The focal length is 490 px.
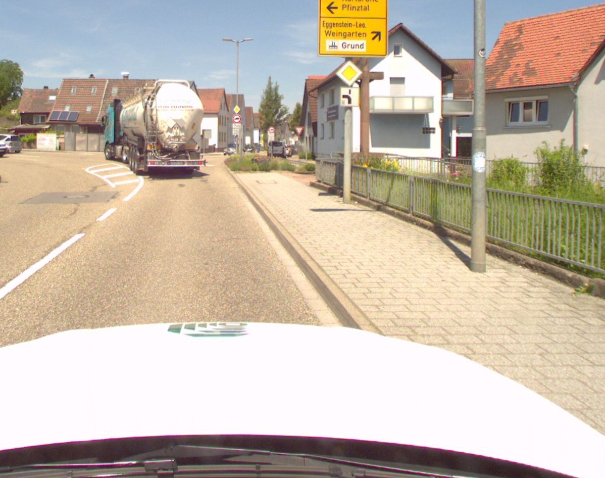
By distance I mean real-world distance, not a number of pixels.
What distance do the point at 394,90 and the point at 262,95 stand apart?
21867 millimetres

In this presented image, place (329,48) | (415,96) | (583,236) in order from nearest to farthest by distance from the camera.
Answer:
(583,236) < (329,48) < (415,96)

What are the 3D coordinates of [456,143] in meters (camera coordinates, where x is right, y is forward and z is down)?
(9.59, 33.70, -6.19)

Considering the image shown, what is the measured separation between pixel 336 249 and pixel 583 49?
1871 centimetres

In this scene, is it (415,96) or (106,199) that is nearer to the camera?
(106,199)

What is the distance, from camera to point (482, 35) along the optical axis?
17.5 feet

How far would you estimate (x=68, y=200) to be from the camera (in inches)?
473

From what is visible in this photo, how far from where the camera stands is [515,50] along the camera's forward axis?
73.8 ft

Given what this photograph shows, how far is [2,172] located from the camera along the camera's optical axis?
20.6 metres

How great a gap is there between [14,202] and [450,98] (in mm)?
31118

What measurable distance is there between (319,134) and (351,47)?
33.1 meters

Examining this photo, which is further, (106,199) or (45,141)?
(45,141)

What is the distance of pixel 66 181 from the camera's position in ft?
56.7

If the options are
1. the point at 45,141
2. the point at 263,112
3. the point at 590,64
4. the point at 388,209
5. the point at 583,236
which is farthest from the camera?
the point at 263,112

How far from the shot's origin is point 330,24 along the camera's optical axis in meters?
10.2

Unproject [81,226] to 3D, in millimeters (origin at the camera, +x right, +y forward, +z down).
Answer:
(-4004, 8406, -161)

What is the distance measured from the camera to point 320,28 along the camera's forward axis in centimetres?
1015

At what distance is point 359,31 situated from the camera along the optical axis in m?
10.3

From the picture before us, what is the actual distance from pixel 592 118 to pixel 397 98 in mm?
12671

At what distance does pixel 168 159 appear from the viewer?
17.6 metres

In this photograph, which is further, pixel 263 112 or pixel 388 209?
pixel 263 112

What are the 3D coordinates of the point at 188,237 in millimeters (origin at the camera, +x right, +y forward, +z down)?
(-1821, 7682, -3)

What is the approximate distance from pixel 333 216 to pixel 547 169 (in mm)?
6055
